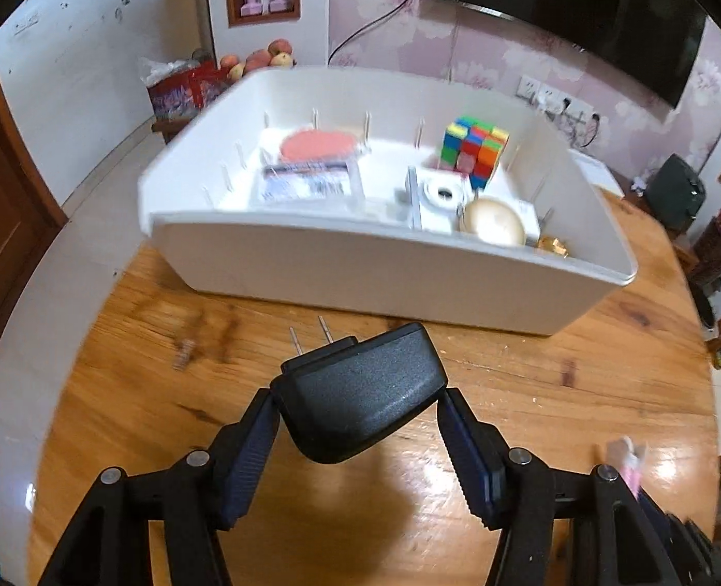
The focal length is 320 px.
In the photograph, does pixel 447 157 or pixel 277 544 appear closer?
pixel 277 544

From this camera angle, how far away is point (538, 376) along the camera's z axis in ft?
0.635

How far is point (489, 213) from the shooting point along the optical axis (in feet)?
0.708

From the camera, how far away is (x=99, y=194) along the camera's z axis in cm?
130.6

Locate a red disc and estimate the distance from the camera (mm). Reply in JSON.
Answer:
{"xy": [318, 145], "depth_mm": 259}

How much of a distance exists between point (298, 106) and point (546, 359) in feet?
1.126

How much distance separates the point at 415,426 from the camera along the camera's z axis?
172mm

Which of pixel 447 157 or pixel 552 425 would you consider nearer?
pixel 552 425

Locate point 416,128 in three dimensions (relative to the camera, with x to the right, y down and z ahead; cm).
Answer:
(6.3, -18.3, 31.7)

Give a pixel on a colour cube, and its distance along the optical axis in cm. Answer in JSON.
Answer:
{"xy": [474, 148], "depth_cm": 26.2}

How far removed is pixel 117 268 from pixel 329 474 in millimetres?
1321

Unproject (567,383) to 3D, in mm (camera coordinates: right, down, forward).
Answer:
(152, 64, 191)

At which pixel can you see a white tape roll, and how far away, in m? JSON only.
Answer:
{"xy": [443, 191], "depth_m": 0.247}

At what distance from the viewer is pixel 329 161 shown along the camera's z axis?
0.251 m

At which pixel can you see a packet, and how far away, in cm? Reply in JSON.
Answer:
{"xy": [308, 181], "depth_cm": 23.4}

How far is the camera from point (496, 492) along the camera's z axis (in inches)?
2.27

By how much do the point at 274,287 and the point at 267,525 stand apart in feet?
0.467

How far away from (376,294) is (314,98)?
0.812 ft

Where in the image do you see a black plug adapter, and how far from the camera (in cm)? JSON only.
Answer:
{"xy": [363, 389], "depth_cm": 9.4}

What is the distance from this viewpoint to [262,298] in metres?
0.210

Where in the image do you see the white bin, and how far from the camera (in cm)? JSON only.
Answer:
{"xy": [391, 273], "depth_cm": 16.6}

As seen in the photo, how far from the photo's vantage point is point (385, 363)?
100 mm

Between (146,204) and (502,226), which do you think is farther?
(502,226)
